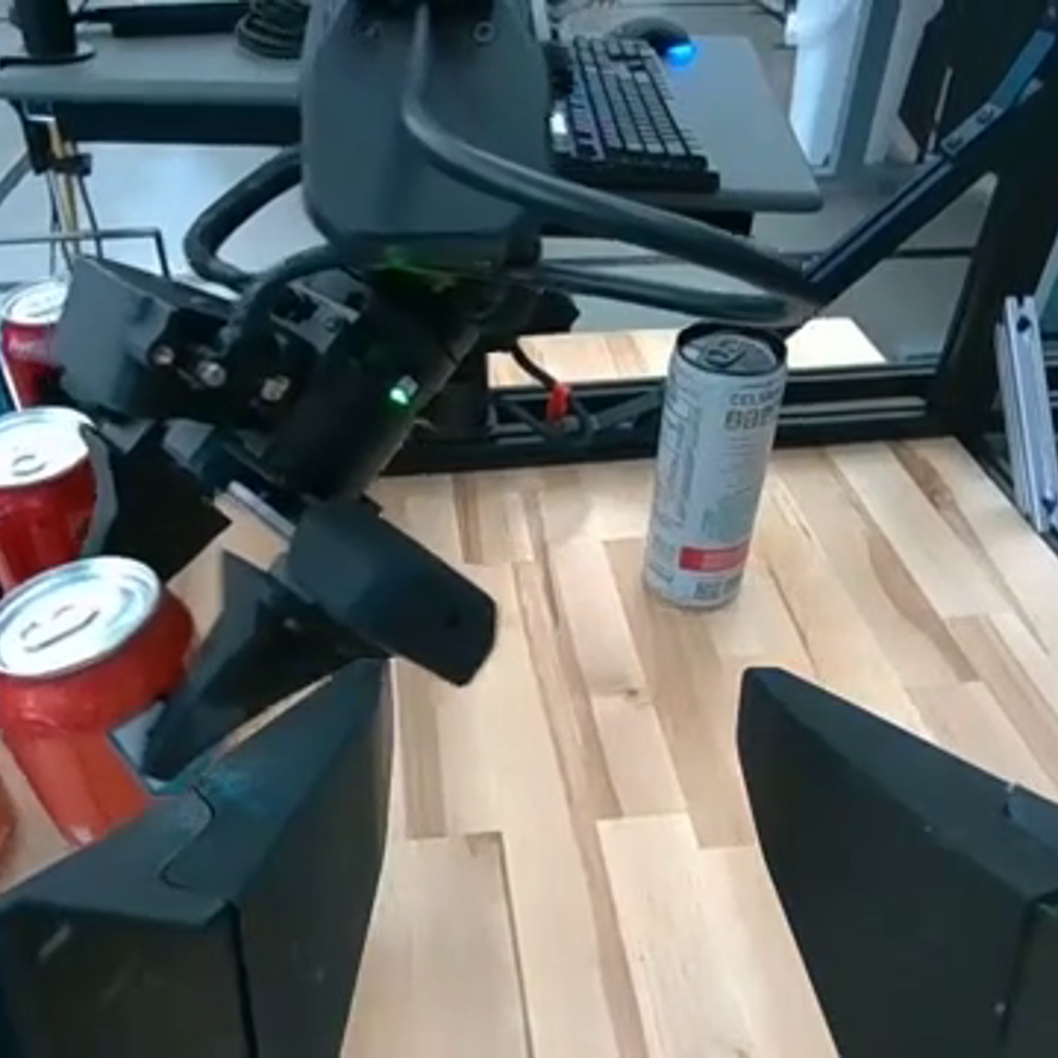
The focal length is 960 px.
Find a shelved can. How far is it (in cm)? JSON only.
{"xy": [724, 386], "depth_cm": 45.2}
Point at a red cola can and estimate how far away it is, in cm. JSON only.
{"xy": [24, 474], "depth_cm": 36.8}
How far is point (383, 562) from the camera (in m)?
0.239
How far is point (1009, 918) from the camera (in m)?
0.060
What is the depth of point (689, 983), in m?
0.382
